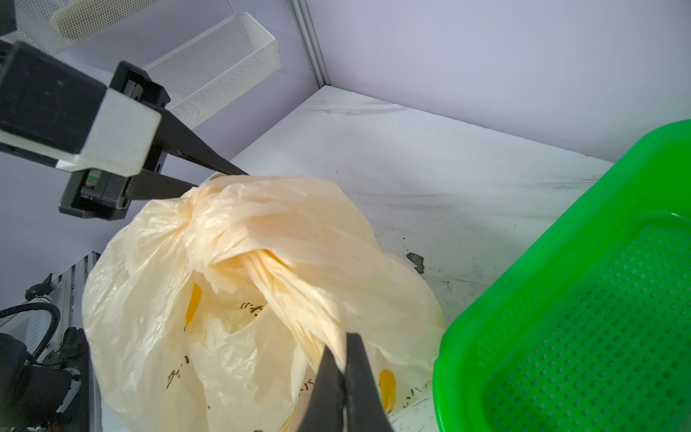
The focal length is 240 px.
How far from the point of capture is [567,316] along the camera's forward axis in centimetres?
24.6

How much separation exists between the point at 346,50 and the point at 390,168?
1.147ft

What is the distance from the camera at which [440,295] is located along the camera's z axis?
295 mm

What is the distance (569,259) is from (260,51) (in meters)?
0.546

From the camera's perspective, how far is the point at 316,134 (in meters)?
0.580

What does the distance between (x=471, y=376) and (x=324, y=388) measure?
0.202 metres

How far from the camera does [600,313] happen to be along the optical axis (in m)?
0.240

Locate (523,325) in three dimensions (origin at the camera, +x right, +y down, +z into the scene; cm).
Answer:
(18.0, 10.8, 23.9)

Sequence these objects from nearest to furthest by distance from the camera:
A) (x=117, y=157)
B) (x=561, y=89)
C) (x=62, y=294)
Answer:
(x=117, y=157)
(x=561, y=89)
(x=62, y=294)

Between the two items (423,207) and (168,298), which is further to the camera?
(423,207)

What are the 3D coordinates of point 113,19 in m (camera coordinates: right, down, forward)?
(-0.331, -0.257, 0.350)

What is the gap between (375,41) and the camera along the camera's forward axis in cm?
52.2

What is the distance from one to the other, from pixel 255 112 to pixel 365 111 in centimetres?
30.8

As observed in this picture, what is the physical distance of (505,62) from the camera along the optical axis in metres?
0.366

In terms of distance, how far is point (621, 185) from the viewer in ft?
0.706

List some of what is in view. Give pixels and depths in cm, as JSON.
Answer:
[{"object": "knot", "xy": [209, 220], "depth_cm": 13.2}]

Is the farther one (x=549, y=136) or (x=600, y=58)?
(x=549, y=136)

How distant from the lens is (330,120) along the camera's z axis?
59.8cm
